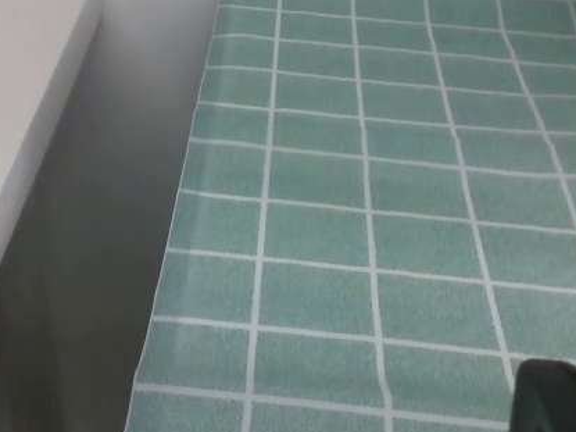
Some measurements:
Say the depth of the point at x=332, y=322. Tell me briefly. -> In this image, the depth of the point at x=332, y=322 is roughly 0.33 m.
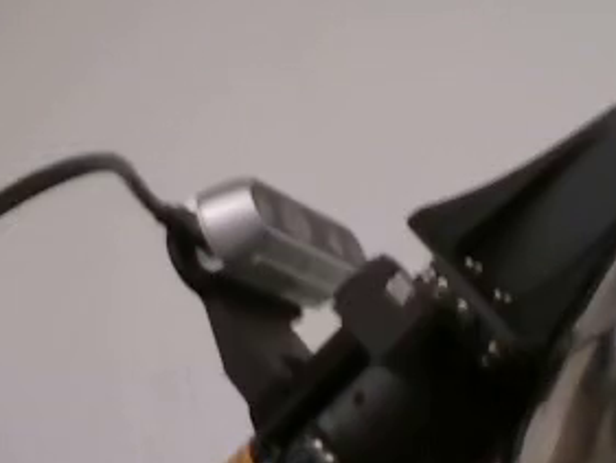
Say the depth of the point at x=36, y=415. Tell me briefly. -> In this image, the depth of the point at x=36, y=415 is roughly 0.92 m.
